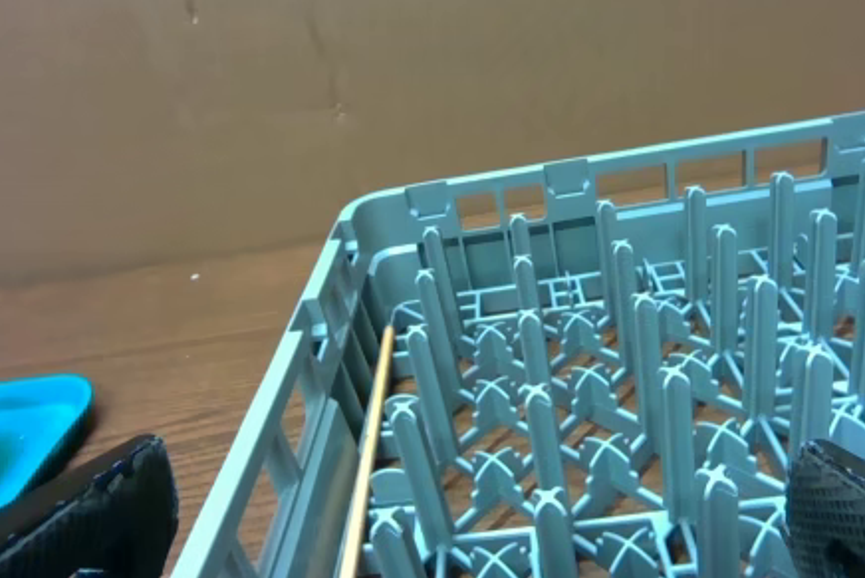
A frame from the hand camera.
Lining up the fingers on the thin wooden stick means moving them 5.6 cm to the left and 16.7 cm down.
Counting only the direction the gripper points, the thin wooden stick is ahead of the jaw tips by 14.3 cm.
